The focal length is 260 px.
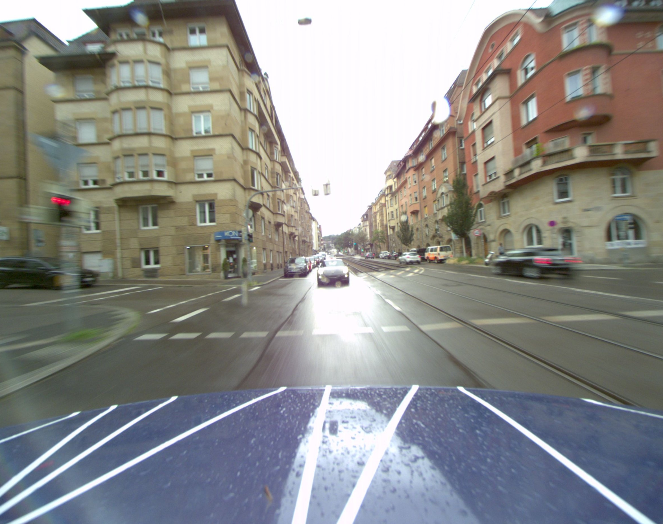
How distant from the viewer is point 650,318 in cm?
542

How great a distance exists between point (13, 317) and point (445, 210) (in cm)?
3824

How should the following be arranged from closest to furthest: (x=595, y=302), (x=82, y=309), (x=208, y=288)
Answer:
(x=595, y=302) → (x=82, y=309) → (x=208, y=288)

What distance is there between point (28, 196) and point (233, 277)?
16422 mm

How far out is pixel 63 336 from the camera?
4.90 m

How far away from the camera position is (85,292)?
12871 mm

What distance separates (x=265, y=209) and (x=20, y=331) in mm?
22027

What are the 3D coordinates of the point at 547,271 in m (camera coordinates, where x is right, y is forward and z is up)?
(9.17, 11.02, -0.38)

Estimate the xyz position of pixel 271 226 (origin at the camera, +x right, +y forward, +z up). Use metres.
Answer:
(-6.87, 29.27, 4.09)

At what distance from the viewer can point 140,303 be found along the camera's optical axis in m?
9.98

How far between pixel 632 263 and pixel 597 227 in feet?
12.0

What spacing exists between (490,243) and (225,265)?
25.5 m

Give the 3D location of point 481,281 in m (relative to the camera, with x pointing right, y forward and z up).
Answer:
(7.31, 12.70, -0.93)

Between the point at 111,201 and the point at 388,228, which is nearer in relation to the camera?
the point at 111,201

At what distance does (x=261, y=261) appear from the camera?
23849 mm

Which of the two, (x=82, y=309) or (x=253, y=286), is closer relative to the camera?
(x=82, y=309)

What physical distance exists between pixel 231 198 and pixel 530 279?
18445 millimetres

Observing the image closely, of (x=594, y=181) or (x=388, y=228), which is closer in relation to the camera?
(x=594, y=181)

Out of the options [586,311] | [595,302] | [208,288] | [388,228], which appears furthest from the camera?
[388,228]

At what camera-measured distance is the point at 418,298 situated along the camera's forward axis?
9152mm

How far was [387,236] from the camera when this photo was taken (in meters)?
76.0

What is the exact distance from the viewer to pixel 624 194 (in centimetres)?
1850

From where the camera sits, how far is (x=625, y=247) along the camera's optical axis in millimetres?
18319
